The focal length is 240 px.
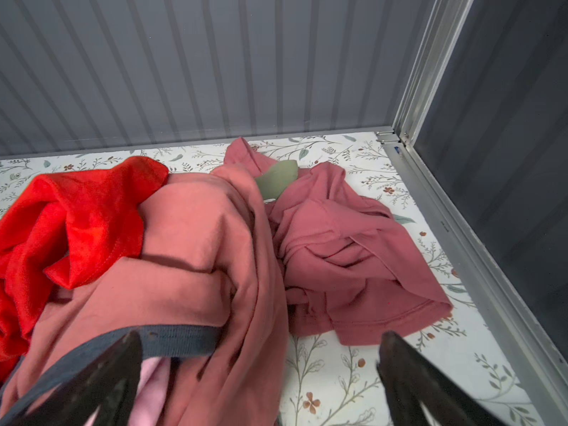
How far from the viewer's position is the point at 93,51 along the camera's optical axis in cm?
37.5

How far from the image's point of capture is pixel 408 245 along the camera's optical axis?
0.286m

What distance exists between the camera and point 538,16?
0.931 ft

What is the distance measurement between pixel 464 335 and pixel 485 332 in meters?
0.022

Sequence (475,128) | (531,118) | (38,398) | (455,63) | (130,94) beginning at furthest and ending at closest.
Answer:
(130,94), (455,63), (475,128), (531,118), (38,398)

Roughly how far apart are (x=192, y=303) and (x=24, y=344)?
4.74 inches

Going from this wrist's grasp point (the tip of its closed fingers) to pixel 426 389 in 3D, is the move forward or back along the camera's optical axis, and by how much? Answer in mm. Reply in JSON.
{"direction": "back", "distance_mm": 20}

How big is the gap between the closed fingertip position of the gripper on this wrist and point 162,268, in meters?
0.088

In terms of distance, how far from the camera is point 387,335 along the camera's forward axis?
0.097 meters

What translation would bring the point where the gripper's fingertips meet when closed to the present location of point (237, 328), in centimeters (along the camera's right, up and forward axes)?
(-2.4, -3.0, 7.7)

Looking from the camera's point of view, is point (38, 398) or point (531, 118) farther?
point (531, 118)

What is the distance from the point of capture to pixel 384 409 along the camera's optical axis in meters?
0.214

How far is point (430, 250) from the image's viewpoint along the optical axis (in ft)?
1.027

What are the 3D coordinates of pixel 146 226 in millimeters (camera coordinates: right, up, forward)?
(-117, -11, 191)

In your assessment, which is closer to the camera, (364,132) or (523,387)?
(523,387)

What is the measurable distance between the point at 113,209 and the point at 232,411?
15.3 centimetres

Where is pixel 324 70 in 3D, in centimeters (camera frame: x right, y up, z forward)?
(7.1, 24.3, 43.9)

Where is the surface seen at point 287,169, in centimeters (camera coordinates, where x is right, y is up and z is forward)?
(0.3, 5.8, 34.1)

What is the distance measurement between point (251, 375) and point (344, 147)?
1.244 ft

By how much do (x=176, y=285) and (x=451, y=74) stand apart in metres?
0.495

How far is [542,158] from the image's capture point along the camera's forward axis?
0.946 feet

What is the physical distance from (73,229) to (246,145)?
0.297 m

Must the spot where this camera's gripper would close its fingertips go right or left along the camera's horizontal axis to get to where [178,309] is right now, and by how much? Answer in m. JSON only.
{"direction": "left", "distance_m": 0.055}

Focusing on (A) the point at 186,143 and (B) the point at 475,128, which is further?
(A) the point at 186,143

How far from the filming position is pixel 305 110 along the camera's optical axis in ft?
1.607

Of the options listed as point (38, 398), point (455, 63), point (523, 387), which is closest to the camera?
point (38, 398)

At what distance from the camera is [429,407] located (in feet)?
0.244
